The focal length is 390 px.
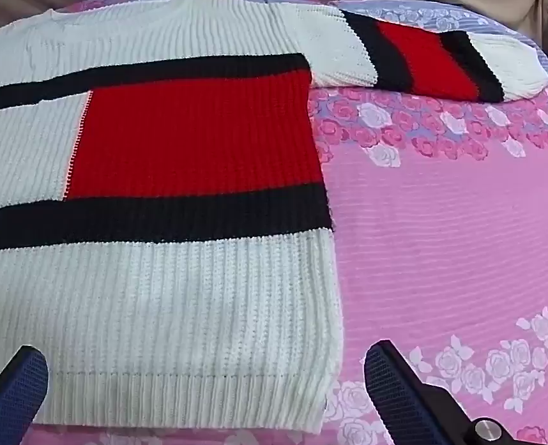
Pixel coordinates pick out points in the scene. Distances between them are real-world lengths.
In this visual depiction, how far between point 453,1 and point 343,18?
0.321m

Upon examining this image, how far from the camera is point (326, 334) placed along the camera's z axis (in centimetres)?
25.8

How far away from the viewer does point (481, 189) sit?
0.385 meters

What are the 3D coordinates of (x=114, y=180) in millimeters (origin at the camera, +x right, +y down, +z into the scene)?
(-135, -37, 316)

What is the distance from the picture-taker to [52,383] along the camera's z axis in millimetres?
214

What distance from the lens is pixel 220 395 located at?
23.2 cm

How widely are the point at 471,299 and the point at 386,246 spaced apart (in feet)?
0.304

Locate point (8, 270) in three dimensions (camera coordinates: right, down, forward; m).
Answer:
(-0.202, 0.036, 0.253)

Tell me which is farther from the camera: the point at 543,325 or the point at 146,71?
the point at 146,71

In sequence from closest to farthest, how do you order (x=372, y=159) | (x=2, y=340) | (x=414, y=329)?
(x=2, y=340) → (x=414, y=329) → (x=372, y=159)

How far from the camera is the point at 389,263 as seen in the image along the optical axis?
31.6cm

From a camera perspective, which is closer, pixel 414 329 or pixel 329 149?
pixel 414 329

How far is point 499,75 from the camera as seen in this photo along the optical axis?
52.6 centimetres

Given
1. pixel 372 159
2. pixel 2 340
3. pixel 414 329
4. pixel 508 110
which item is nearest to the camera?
pixel 2 340

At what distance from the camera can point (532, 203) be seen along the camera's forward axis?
39.1 cm

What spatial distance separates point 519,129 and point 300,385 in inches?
18.29

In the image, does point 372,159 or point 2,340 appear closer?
point 2,340

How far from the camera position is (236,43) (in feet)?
1.509

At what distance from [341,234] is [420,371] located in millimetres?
127

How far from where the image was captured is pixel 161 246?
0.932ft

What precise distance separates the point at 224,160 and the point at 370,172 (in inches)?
5.34

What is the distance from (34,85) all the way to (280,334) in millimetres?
389

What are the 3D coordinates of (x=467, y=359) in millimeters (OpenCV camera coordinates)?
(162, 108, 284)
